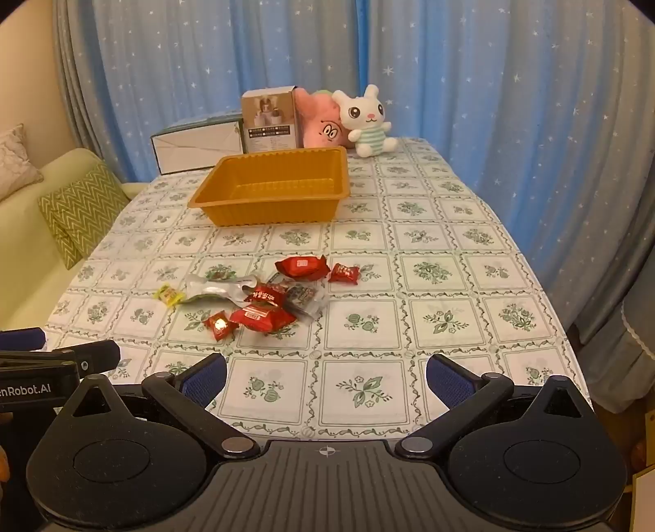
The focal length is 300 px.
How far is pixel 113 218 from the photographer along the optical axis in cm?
114.0

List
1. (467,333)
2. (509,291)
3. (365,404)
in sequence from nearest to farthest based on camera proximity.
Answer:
(365,404) < (467,333) < (509,291)

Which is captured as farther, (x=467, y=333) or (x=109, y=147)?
(x=109, y=147)

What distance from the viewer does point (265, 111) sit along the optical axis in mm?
674

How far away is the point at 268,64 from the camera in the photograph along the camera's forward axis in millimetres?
835

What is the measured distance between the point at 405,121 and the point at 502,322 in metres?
0.75

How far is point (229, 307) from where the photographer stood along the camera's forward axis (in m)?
0.38

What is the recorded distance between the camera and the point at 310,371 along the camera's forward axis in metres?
0.31

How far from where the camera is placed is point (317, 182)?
0.62m

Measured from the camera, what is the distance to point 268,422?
0.886ft

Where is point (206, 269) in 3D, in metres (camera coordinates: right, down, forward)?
(-0.184, -0.020, 0.444)

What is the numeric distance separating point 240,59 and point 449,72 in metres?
0.73

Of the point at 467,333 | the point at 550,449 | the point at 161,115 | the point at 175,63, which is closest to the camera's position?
the point at 550,449

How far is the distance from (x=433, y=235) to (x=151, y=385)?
471 millimetres

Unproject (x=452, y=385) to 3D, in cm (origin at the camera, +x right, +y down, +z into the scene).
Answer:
(4.6, 3.8, 10.1)

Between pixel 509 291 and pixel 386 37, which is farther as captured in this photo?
pixel 386 37

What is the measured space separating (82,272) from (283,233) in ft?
1.35

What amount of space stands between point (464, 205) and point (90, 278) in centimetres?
72.8

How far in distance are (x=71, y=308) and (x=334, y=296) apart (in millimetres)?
450

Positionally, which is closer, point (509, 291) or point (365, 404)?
point (365, 404)

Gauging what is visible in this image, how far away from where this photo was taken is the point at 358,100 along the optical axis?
659mm

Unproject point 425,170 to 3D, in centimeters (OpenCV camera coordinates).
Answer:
(23.1, -26.5, 65.7)

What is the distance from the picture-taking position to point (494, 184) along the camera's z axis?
91.0 cm
